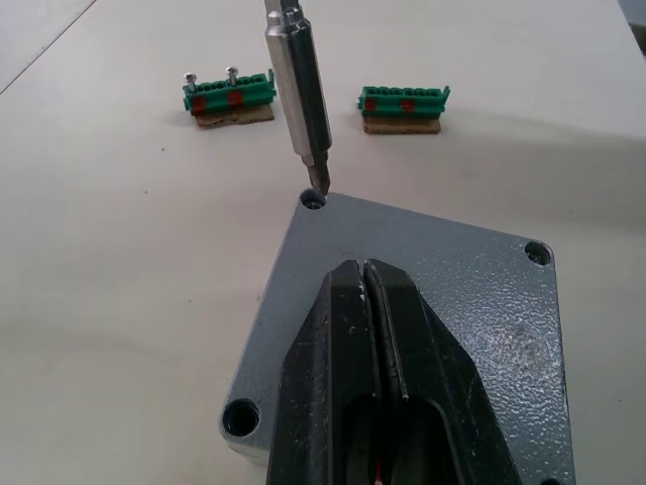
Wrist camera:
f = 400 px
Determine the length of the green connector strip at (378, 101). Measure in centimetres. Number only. 4.4
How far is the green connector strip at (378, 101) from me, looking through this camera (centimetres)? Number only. 20.2
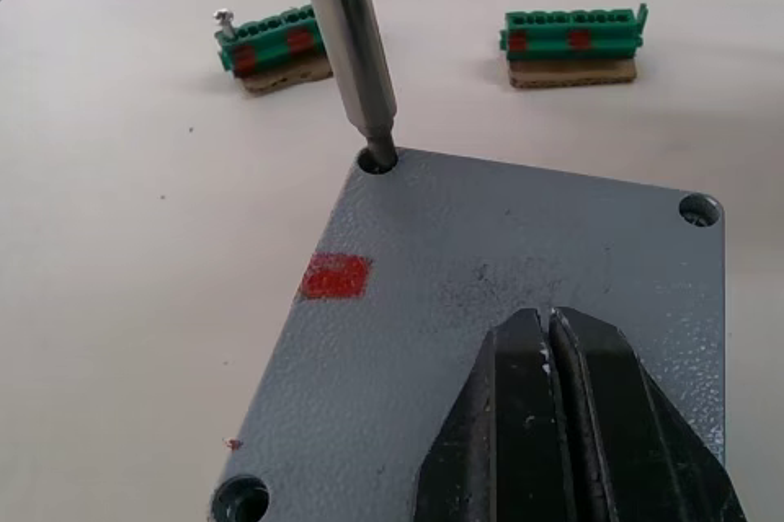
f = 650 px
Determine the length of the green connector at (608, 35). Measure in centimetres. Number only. 4.4
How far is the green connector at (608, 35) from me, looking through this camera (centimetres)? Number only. 20.1
